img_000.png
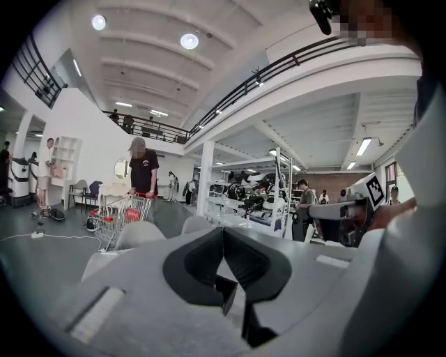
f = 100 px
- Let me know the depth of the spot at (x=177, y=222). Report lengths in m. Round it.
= 2.7
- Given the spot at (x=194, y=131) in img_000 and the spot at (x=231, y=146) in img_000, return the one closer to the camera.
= spot at (x=231, y=146) in img_000
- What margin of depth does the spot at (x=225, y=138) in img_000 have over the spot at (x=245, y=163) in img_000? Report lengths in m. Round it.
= 1.5
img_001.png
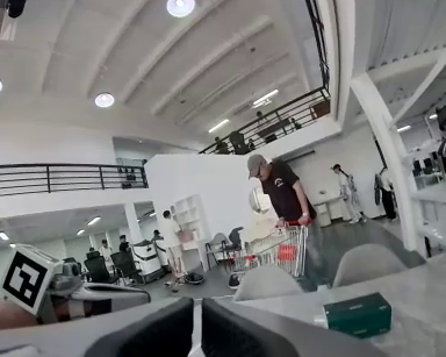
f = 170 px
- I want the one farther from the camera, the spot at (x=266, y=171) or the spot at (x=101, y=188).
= spot at (x=101, y=188)
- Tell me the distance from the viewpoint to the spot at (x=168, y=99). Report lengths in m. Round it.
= 6.8
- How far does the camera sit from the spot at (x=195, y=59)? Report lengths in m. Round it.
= 5.8
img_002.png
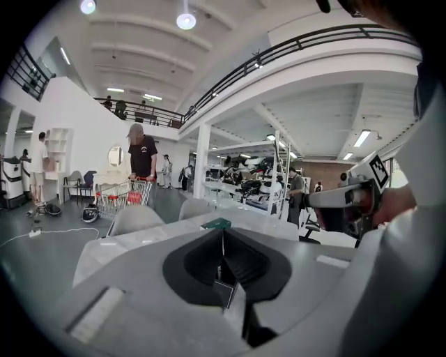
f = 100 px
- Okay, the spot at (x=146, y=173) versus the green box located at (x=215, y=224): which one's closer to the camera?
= green box located at (x=215, y=224)
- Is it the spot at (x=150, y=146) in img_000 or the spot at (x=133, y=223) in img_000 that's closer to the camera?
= spot at (x=133, y=223) in img_000
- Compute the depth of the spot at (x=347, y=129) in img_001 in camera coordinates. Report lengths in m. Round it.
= 4.5
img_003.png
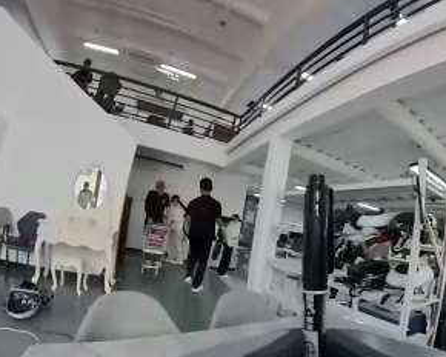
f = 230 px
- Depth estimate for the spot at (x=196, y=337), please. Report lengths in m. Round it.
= 0.7
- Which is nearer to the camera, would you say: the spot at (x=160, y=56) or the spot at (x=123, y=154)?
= spot at (x=123, y=154)
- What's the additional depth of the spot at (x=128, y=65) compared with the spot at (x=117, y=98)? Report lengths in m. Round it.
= 2.4
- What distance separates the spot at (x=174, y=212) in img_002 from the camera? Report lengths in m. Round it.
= 2.5
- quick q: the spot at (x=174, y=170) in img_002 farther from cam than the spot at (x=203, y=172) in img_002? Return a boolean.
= true
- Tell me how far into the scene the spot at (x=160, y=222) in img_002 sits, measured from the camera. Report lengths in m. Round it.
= 0.7
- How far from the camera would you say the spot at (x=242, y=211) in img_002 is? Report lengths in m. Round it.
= 1.0
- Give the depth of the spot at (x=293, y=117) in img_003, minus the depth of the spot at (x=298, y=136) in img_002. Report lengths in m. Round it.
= -0.5
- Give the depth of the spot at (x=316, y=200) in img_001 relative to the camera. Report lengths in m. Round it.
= 5.5
